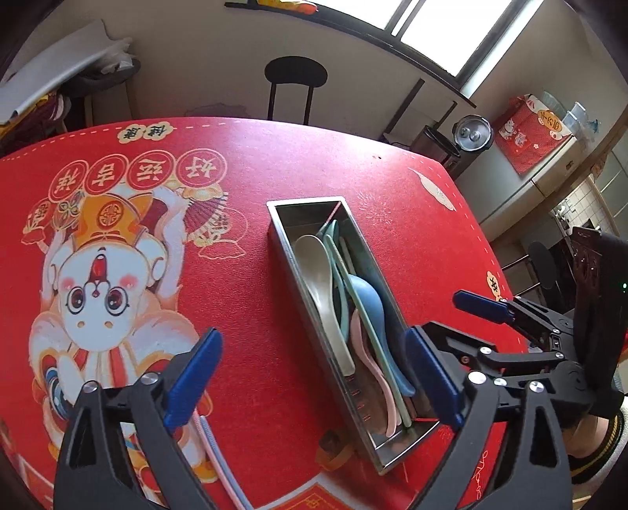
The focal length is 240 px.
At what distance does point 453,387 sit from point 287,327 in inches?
7.03

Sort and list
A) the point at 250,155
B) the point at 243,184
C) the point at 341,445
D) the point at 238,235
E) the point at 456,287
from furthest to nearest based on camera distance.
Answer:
the point at 456,287, the point at 250,155, the point at 243,184, the point at 238,235, the point at 341,445

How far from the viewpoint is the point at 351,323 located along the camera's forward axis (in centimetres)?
22.9

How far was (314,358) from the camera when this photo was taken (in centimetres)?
22.1

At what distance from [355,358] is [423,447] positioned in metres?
0.154

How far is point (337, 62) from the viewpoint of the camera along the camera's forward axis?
0.834 metres

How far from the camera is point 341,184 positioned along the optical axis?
0.362 m

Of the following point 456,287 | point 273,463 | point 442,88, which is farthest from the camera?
point 442,88

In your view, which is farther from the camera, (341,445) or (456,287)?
(456,287)

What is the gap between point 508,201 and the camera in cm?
123.2

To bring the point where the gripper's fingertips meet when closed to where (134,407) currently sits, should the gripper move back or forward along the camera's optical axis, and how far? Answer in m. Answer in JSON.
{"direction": "back", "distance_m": 0.079}

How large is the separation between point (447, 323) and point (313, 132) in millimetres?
405

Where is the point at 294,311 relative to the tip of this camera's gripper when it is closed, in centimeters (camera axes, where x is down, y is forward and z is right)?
(1.6, 10.8, -1.7)

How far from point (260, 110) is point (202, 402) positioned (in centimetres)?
119.7

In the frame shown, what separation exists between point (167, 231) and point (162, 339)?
11.6 centimetres

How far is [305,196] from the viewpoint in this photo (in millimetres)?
323

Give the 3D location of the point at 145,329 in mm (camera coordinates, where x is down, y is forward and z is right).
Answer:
(63, 175, -152)

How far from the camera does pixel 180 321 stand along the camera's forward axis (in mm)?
193

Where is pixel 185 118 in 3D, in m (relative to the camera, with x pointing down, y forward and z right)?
(-0.248, 0.325, -0.220)

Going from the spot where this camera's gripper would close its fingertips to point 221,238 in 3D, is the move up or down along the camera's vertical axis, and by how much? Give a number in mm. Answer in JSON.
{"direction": "up", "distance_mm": 59}

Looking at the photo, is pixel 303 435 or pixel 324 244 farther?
pixel 324 244

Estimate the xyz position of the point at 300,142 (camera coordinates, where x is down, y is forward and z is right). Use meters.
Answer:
(-0.205, 0.384, -0.020)

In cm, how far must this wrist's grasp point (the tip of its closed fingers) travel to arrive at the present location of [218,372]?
11.7

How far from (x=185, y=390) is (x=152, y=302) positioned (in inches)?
6.15

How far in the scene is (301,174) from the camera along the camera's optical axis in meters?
0.343

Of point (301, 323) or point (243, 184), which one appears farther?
point (243, 184)

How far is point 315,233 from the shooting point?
292 mm
